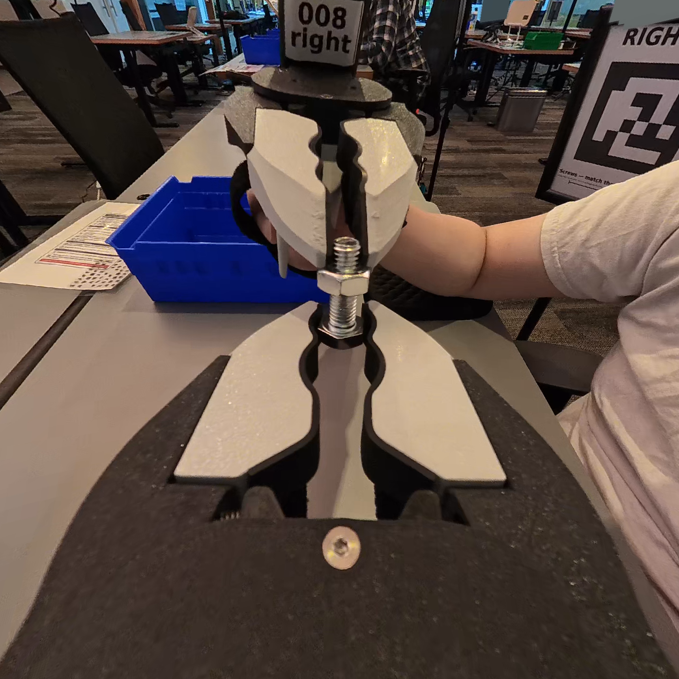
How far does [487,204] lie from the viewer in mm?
2185

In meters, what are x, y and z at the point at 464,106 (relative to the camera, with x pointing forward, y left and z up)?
(3.835, -1.585, 2.958)

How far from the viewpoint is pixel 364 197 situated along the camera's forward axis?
0.10 m

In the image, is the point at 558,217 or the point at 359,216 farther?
the point at 558,217

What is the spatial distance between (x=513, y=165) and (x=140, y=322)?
3272 millimetres

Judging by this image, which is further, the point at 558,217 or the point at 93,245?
the point at 93,245

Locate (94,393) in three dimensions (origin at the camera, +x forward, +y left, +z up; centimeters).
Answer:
(35.3, 26.4, -5.7)

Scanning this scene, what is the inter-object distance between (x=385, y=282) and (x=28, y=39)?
3.827 feet

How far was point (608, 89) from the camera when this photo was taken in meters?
0.51

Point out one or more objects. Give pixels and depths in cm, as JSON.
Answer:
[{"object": "nut", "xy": [343, 280], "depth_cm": 9.8}, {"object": "blue bin", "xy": [196, 257], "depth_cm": 38.6}, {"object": "grey tabletop", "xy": [90, 376], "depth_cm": 36.8}]

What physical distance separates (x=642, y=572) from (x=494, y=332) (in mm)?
256

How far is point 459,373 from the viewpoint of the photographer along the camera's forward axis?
0.09 m

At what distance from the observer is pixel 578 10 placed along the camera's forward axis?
14.065 feet

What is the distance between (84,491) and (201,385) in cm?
29.8

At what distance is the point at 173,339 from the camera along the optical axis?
407 millimetres

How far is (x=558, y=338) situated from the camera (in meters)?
1.35

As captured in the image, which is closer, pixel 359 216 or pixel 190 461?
pixel 190 461

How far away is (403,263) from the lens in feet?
1.16
